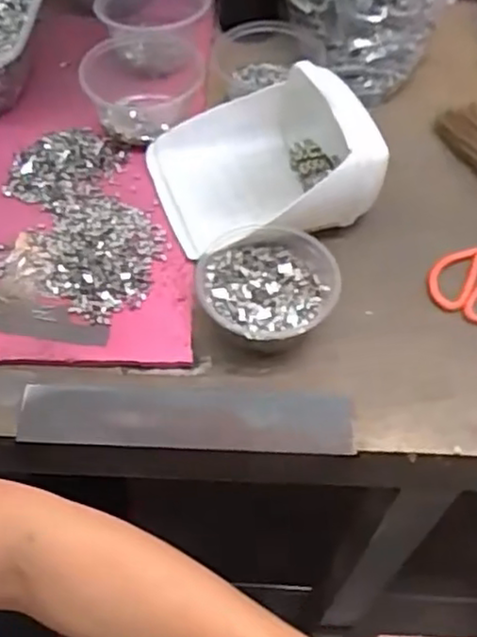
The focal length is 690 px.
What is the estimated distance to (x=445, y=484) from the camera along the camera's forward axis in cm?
54.6

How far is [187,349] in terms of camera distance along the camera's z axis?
550 mm

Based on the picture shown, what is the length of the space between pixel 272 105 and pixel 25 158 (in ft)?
0.760

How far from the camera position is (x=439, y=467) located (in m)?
0.519

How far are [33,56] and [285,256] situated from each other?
40.5 cm

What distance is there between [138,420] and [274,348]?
12.4cm

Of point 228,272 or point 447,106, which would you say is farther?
point 447,106

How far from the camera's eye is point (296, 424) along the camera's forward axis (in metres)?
0.511

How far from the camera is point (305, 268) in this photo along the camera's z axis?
0.561 metres

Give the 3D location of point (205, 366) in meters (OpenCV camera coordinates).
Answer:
(-0.027, 0.038, 0.540)

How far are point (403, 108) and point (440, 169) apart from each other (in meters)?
0.091

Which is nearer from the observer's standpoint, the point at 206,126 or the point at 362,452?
the point at 362,452

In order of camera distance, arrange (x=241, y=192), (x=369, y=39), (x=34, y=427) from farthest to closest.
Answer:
(x=369, y=39), (x=241, y=192), (x=34, y=427)

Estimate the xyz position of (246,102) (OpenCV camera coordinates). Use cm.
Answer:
(0.6, -19.5, 65.5)

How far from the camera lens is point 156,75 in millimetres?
732

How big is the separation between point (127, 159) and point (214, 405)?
0.271 metres

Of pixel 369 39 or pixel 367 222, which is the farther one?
pixel 369 39

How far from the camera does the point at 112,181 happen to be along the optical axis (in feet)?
2.112

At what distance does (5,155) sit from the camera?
66.2 cm

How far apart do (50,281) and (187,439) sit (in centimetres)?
18.2

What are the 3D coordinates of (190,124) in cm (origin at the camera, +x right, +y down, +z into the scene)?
(-4.4, -17.3, 63.9)

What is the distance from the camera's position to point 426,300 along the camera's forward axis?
59.0 cm

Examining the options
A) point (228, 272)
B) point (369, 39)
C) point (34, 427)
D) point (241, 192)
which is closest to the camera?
point (34, 427)
